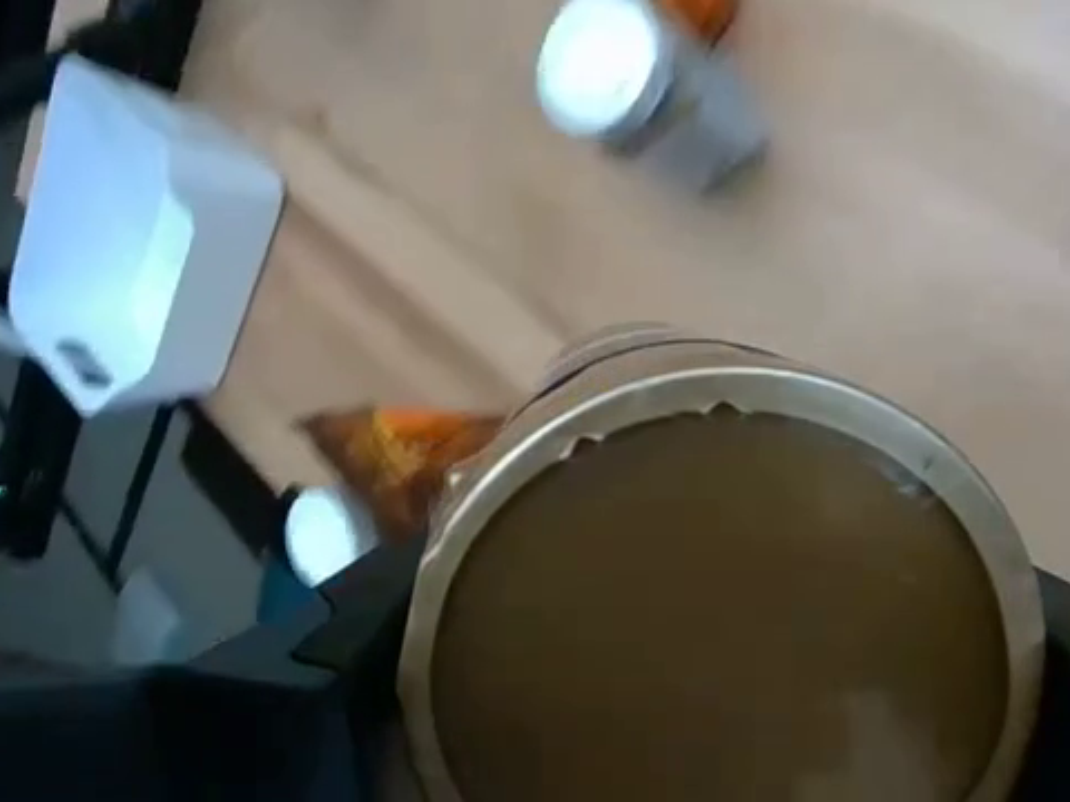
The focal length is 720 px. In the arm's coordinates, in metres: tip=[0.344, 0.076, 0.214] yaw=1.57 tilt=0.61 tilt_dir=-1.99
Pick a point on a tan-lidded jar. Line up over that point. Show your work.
Tan-lidded jar: pixel (714, 613)
Where the gripper would land: (934, 394)
Error right in the picture ~ 0.019 m, after correcting for the viewing angle (in raw pixels, the point is left of the landing spot)
Error up in the picture ~ 0.002 m
Picture right, in the arm's axes = (cos(yaw), sin(yaw)) = (cos(1.57), sin(1.57)) = (0.001, 1.000)
Picture up, in the arm's axes = (-sin(yaw), cos(yaw)) = (-1.000, 0.001)
Move = error right * picture right + error up * picture up = 0.019 * (0.001, 1.000) + 0.002 * (-1.000, 0.001) = (-0.002, 0.019) m
Goal = tip + move = (0.344, 0.076) + (-0.002, 0.019) = (0.342, 0.095) m
Length of the move = sqrt((-0.002)**2 + 0.019**2) = 0.019 m
Already lined up (within 0.02 m)? 0.019 < 0.02, so yes
